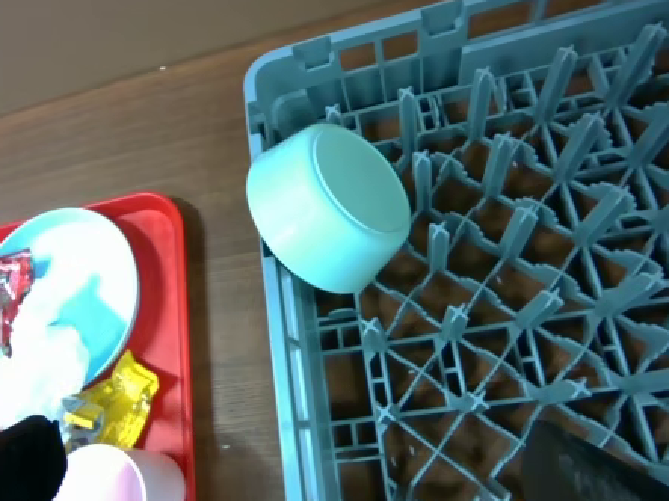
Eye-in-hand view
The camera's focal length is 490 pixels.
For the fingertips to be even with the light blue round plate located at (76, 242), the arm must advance thirty-seven centimetres.
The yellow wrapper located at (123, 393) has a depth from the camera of forty-one centimetres.
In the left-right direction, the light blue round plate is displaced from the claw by twenty-one centimetres to the left.
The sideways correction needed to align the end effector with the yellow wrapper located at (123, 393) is fourteen centimetres to the left.
